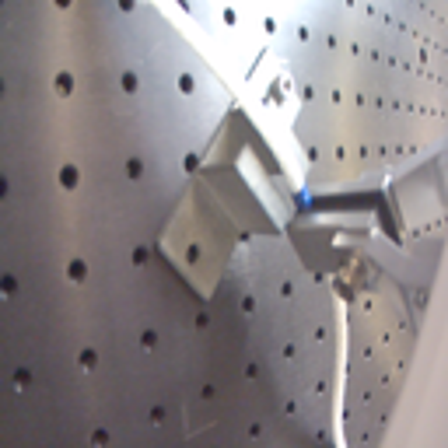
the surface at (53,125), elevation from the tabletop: 0 mm
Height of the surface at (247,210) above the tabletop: 18 mm
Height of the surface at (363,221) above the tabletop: 65 mm
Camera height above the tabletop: 126 mm
